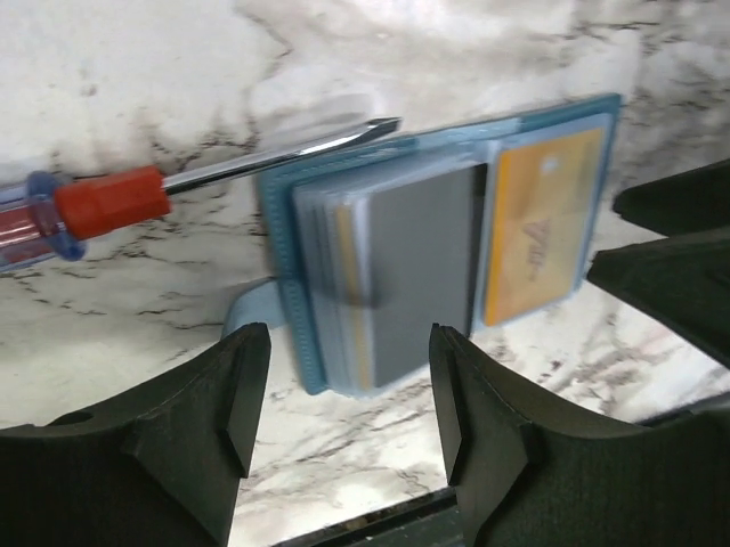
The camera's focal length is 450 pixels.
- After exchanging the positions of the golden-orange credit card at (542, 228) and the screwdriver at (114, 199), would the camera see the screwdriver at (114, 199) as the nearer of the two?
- No.
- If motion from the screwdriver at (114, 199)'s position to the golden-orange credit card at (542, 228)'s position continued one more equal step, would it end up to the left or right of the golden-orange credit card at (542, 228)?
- Right.
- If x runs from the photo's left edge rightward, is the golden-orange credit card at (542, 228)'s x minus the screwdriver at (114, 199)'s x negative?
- No.
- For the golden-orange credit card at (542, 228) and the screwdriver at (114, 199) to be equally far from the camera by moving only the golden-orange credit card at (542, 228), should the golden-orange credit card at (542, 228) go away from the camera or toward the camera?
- Toward the camera.
